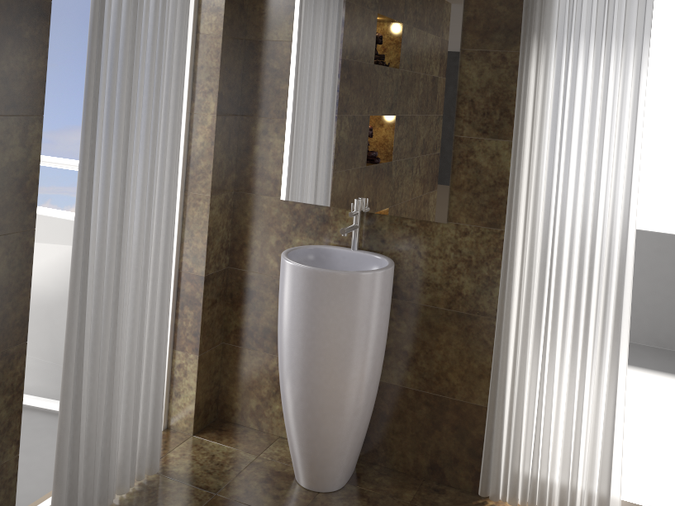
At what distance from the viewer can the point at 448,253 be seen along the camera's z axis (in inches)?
118

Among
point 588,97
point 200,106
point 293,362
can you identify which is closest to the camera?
point 588,97

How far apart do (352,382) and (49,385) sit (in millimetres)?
1552

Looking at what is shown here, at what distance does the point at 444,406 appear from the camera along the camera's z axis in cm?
314

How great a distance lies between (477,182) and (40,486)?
2.07 metres

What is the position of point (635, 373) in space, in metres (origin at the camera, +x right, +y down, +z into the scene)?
(1.84, 0.72, 4.70)

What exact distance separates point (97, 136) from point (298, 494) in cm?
160

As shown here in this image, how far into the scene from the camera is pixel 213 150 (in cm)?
313

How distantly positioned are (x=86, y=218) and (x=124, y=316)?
467 mm

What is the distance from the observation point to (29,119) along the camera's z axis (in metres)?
2.14

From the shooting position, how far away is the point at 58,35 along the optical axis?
319cm

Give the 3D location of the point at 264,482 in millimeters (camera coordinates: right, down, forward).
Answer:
(-290, 888, 3096)

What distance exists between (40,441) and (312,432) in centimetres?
125

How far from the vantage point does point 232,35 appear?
3092mm

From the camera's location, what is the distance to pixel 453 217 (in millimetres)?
2975

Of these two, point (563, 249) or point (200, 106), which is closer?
point (563, 249)

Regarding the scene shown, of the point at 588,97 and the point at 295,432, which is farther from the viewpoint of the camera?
the point at 295,432

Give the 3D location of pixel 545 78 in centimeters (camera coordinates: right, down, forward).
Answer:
(81, -67, 269)

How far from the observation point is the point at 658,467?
11.7 ft

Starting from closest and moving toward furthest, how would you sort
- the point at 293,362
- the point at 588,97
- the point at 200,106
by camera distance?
1. the point at 588,97
2. the point at 293,362
3. the point at 200,106

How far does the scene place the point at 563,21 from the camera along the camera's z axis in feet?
8.61

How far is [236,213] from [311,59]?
0.81m

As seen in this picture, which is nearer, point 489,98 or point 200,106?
point 489,98
